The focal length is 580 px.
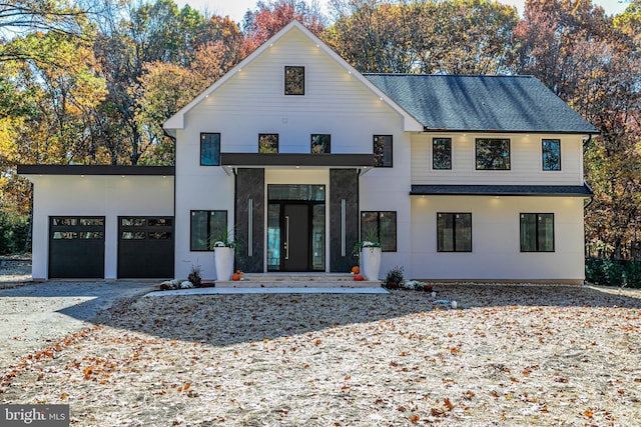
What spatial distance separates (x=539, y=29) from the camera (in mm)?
32812

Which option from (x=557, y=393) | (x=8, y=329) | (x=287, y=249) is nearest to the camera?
(x=557, y=393)

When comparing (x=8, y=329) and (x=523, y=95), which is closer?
(x=8, y=329)

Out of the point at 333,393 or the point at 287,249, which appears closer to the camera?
the point at 333,393

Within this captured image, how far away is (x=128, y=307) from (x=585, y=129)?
15.8 metres

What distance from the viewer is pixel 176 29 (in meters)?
38.4

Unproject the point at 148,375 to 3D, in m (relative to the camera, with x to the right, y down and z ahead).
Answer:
(-2.10, 1.98, 7.11)

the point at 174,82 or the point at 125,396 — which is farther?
the point at 174,82

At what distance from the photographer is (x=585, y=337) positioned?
8859 millimetres

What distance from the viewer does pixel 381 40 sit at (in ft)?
107

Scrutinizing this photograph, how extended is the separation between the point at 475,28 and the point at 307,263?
69.4ft

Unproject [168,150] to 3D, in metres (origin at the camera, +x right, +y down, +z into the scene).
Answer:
(-8.55, -3.55, 32.78)

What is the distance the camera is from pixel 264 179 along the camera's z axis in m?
18.0

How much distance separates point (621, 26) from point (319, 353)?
33.0 m

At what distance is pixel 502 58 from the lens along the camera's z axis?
33688 mm

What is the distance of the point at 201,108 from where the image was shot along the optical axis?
738 inches

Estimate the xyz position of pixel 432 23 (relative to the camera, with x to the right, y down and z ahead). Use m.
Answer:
(6.31, -10.75, 32.88)

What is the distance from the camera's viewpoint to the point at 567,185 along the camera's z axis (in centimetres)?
2009

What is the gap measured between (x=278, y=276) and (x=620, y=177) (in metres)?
19.9

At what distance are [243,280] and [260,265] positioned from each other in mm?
1047

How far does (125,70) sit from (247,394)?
3228 cm

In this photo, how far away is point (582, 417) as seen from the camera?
18.0 feet

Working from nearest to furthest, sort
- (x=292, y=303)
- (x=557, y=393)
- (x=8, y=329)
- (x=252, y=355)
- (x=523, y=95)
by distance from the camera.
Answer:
(x=557, y=393) → (x=252, y=355) → (x=8, y=329) → (x=292, y=303) → (x=523, y=95)
